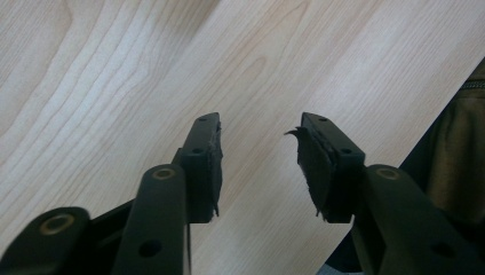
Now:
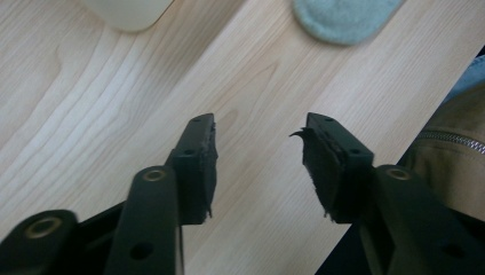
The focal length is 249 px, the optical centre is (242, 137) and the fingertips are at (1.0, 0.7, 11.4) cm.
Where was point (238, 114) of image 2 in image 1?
[267, 59]
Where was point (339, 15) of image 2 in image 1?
out of view
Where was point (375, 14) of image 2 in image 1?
out of view
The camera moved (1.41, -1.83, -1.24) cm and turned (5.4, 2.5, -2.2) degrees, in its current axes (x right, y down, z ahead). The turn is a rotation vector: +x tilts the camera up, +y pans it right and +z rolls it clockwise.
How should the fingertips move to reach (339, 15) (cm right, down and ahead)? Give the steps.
In image 1: out of view, so can't triangulate
Depth: about 18.5 cm
Right of the camera: about 7.3 cm
Down from the camera: about -9.2 cm
From the fingertips = (right, down, depth) - fingertips = (7.3, -9.2, 18.5) - (1.0, 0.7, 11.4) = (6.3, -9.9, 7.1) cm
Is that point where the fingertips would close? no
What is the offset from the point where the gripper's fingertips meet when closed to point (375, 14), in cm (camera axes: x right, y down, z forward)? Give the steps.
In image 1: out of view, so can't triangulate
Depth: about 19.0 cm
Right of the camera: about 10.3 cm
Down from the camera: about -9.5 cm
From the fingertips = (right, down, depth) - fingertips = (10.3, -9.5, 19.0) - (1.0, 0.7, 11.4) = (9.3, -10.2, 7.6) cm
Is that point where the fingertips would close? no
